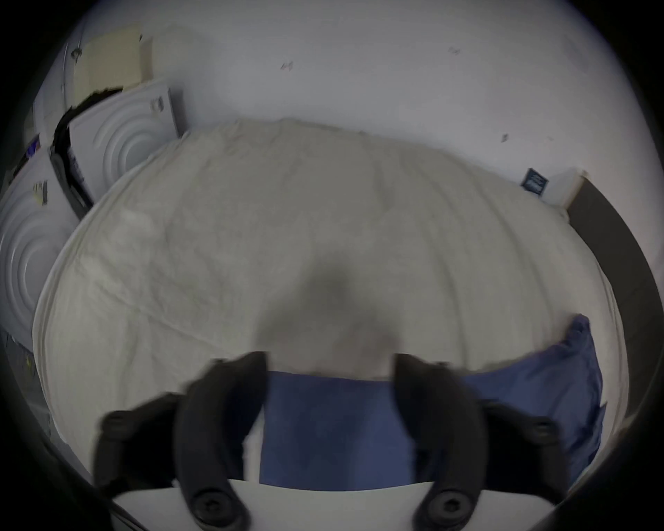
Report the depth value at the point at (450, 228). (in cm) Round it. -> 29 centimetres
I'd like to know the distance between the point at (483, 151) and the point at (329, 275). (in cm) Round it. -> 96 centimetres
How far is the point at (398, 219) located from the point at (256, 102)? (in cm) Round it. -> 90 centimetres
